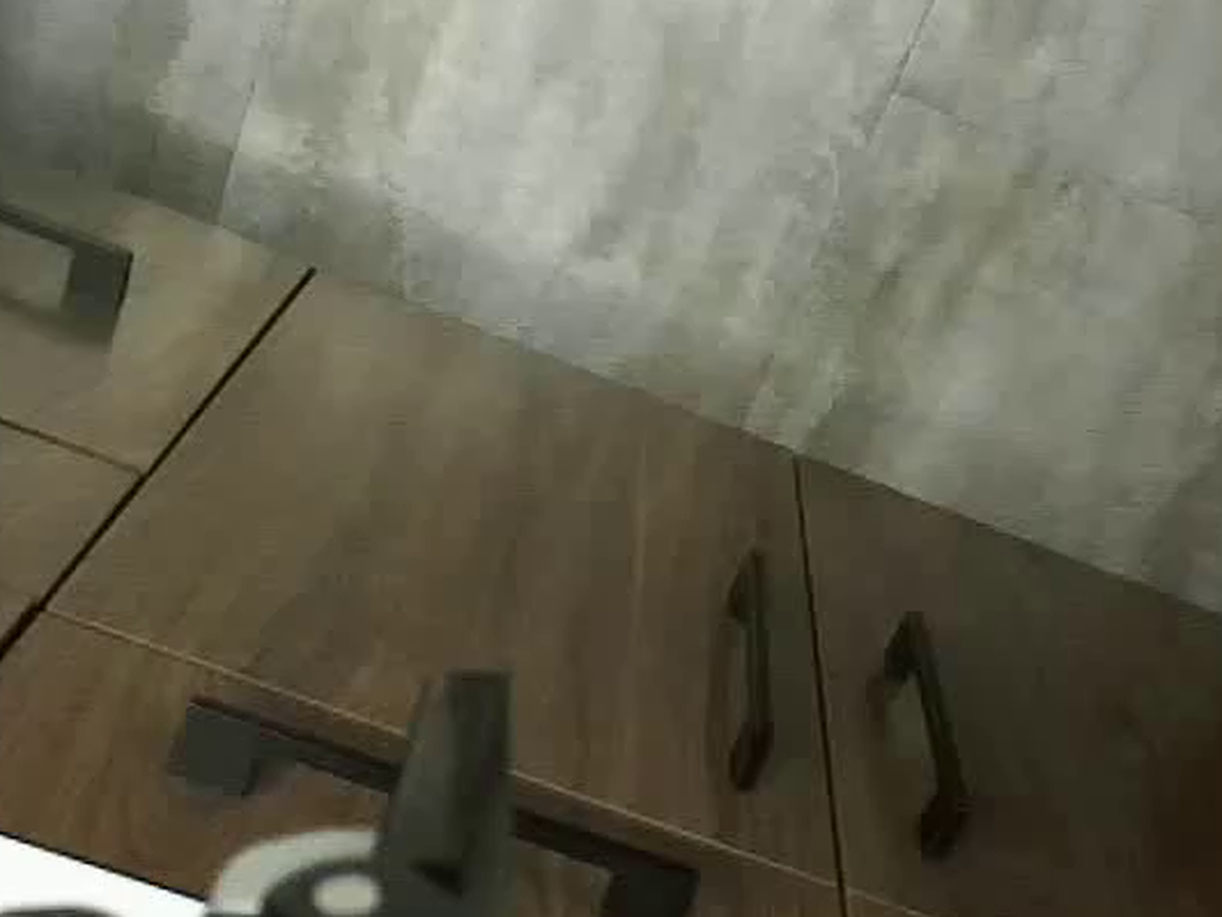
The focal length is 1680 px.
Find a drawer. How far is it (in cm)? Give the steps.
Location: (428, 506)
Opposite edges: (185, 441), (813, 664)
Apparent size = sqrt((813 - 185)^2 + (664 - 441)^2) = 666 px
True size ≈ 38.3 cm
Depth = focal length * true size / apparent size = 1680 * 38.3 / 666 = 96.6 cm
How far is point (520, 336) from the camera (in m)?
1.367
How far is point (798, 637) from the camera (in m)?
1.017
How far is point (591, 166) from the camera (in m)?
1.311
